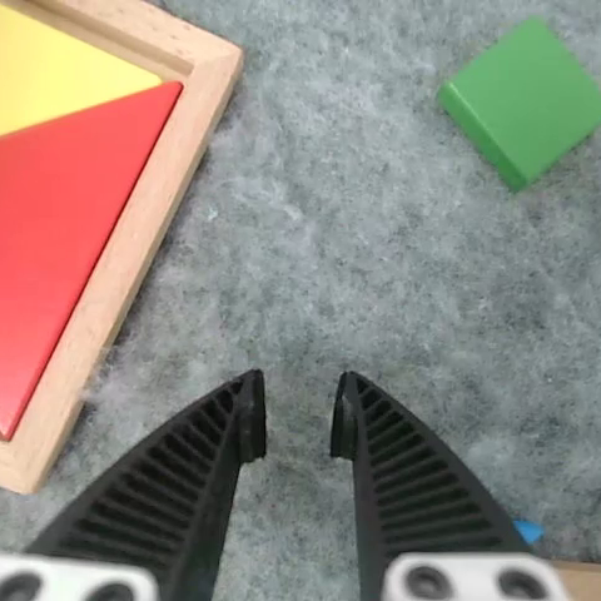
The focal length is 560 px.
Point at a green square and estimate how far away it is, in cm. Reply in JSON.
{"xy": [523, 102], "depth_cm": 15.5}
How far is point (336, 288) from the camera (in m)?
0.15
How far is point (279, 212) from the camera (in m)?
0.15
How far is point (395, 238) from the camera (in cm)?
15.4
